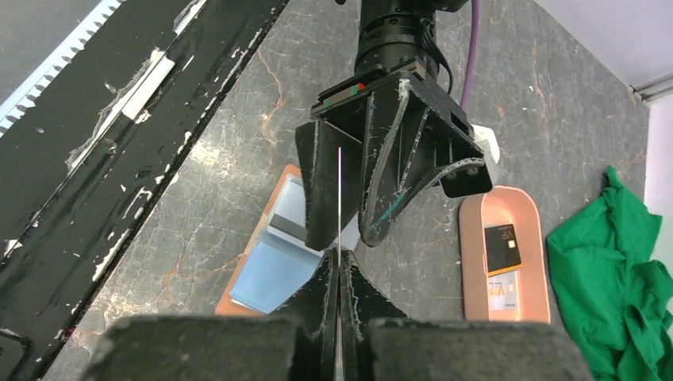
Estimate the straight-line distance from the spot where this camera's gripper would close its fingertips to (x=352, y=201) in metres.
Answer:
0.051

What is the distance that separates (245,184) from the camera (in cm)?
32.7

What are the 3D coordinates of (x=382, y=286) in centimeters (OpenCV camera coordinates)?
(1.1, 2.2, 8.0)

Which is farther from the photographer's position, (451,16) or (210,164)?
(451,16)

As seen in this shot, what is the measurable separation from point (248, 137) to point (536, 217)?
365mm

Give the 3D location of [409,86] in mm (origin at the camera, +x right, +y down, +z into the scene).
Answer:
(38, -54, 177)

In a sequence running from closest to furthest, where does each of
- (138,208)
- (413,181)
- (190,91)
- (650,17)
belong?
(413,181), (138,208), (190,91), (650,17)

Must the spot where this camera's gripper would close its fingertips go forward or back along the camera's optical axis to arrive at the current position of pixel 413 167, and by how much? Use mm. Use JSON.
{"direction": "forward", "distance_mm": 41}

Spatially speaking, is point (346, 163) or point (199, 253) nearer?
point (346, 163)

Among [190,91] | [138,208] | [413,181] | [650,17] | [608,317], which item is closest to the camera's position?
[413,181]

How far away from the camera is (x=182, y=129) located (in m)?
0.311

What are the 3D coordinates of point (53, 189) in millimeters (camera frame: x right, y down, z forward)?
(-220, -2, 266)

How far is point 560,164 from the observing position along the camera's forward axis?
21.02 inches

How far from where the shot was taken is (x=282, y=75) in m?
0.357

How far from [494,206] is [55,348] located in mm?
478

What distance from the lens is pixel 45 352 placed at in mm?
254

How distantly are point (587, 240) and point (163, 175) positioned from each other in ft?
1.876

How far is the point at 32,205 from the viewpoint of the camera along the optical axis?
0.259 metres

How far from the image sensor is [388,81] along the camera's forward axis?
182mm

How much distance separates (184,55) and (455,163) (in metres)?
0.263

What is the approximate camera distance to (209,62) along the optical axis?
0.327m

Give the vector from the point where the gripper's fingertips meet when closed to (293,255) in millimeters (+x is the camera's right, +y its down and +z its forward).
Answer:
(-38, 45, 181)

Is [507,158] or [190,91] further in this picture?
[507,158]

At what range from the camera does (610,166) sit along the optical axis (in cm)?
56.9

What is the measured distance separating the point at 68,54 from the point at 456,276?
1.515 feet

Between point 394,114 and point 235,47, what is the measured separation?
0.236m

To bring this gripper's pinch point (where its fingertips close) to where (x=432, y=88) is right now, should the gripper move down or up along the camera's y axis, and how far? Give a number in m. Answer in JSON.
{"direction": "up", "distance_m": 0.076}
